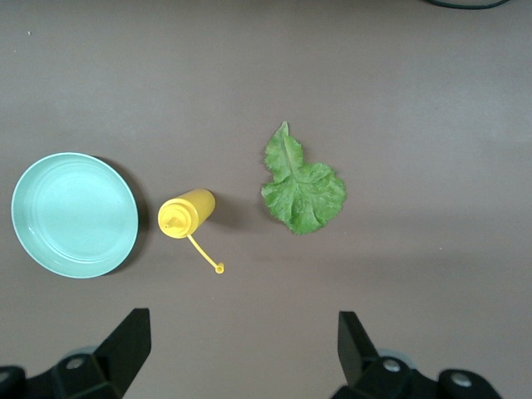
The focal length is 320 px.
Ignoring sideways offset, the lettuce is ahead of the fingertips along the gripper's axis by 339 millimeters.
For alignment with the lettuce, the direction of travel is right.
